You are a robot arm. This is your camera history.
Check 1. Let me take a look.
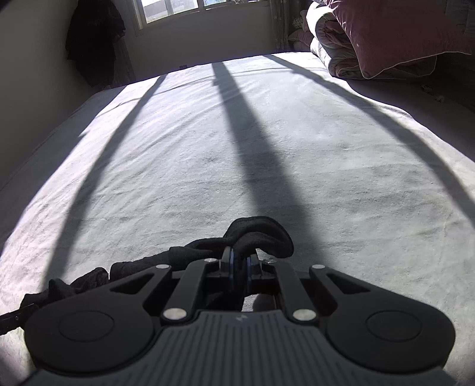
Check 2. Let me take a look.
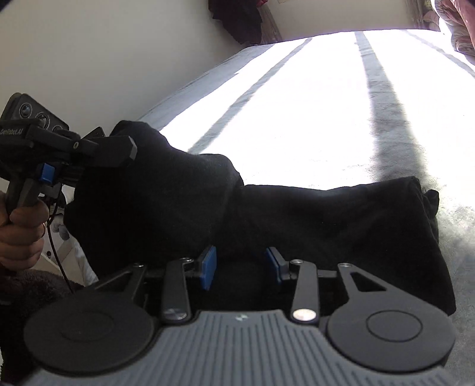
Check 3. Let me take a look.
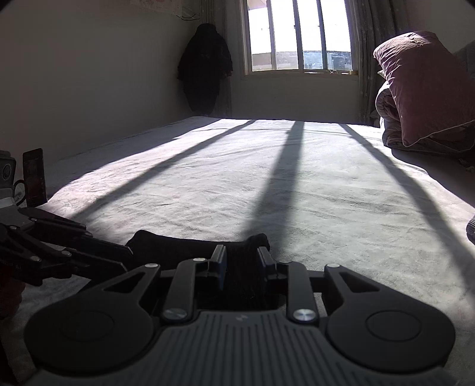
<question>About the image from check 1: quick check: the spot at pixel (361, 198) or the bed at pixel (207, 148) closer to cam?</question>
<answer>spot at pixel (361, 198)</answer>
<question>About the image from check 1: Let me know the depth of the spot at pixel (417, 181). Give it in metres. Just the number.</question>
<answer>0.253</answer>
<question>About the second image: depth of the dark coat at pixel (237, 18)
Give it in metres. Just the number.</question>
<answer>1.820</answer>
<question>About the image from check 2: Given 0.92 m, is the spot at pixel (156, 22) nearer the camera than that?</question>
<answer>No</answer>
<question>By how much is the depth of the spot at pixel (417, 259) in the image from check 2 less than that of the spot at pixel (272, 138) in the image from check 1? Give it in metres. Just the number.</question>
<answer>0.293</answer>
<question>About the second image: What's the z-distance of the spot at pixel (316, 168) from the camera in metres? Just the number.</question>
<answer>0.245</answer>
